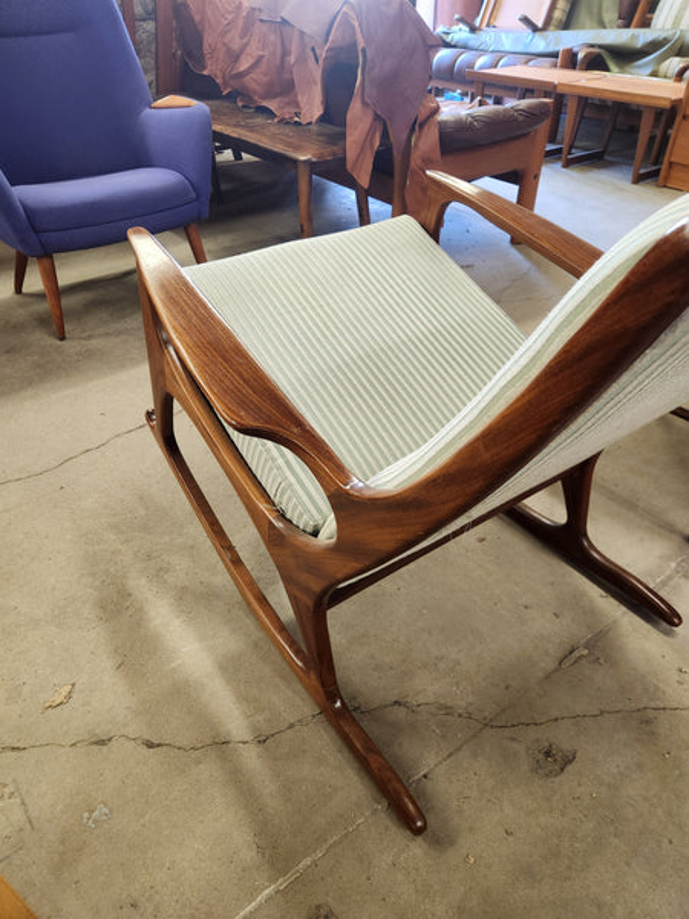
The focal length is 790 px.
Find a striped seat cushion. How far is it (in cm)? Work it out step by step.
Pixel: (359, 346)
Opposite edges: (233, 432), (493, 304)
Size in pixels = √((493 - 233)² + (432 - 304)²) = 290 px
Physical size ≈ 55.1 cm
Distance = focal length · physical size / size in pixels = 790 · 55.1 / 290 = 150.1 cm
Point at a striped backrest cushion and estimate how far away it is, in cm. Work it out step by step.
Pixel: (539, 348)
Opposite edges: (380, 486), (686, 219)
Size in pixels = √((686 - 380)² + (486 - 219)²) = 406 px
Physical size ≈ 43.0 cm
Distance = focal length · physical size / size in pixels = 790 · 43.0 / 406 = 83.7 cm
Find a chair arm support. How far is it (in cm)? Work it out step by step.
Pixel: (228, 365)
Opposite edges: (127, 233), (333, 487)
Size in pixels = √((333 - 127)² + (487 - 233)²) = 327 px
Physical size ≈ 43.6 cm
Distance = focal length · physical size / size in pixels = 790 · 43.6 / 327 = 105.3 cm
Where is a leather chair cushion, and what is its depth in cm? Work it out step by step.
Pixel: (487, 123)
Opposite edges: (440, 130), (550, 112)
Size in pixels = √((550 - 440)² + (130 - 112)²) = 111 px
Physical size ≈ 41.0 cm
Distance = focal length · physical size / size in pixels = 790 · 41.0 / 111 = 291.8 cm
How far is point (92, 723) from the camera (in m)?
1.390
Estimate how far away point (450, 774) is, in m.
1.334
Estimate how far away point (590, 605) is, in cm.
161.8
